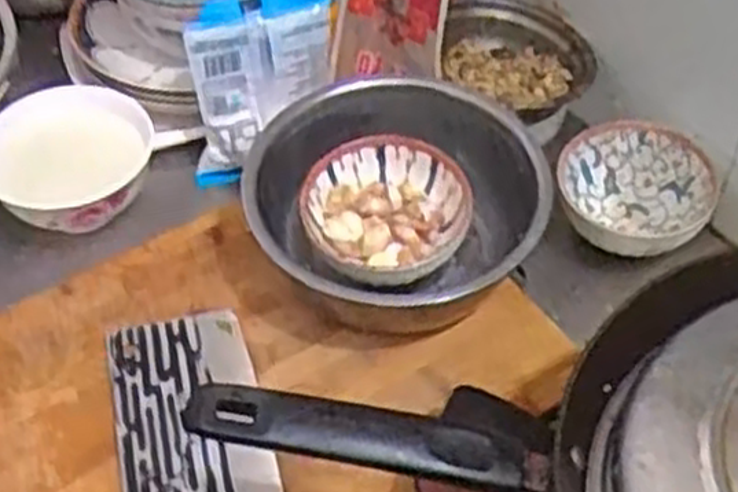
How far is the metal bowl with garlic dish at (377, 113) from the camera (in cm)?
74.0
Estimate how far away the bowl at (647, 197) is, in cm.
80.3
